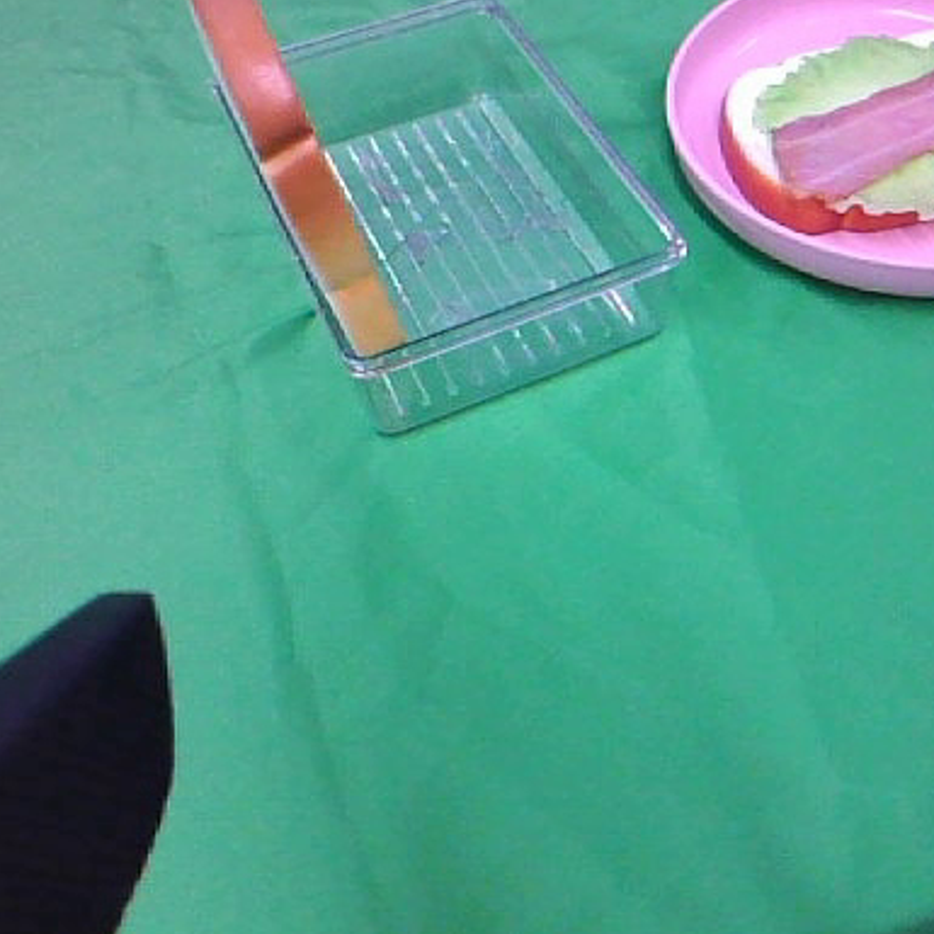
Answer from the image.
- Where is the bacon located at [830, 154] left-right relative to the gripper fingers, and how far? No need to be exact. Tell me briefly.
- About 12cm to the right, I think.
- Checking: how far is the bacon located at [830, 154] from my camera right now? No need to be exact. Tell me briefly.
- 50cm, roughly.
